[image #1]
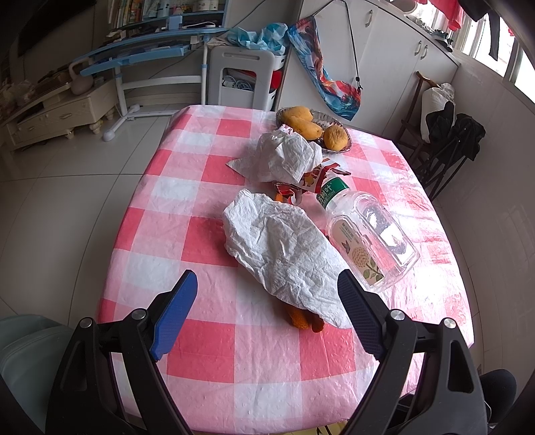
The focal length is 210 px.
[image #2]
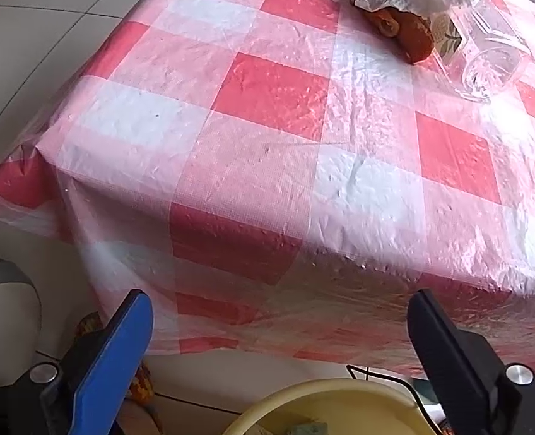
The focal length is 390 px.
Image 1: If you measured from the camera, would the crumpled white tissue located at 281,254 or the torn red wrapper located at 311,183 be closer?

the crumpled white tissue

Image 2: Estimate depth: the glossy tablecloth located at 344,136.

19.3 cm

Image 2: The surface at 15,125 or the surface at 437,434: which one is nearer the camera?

the surface at 437,434

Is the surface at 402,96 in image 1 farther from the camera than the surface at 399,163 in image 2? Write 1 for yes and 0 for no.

1

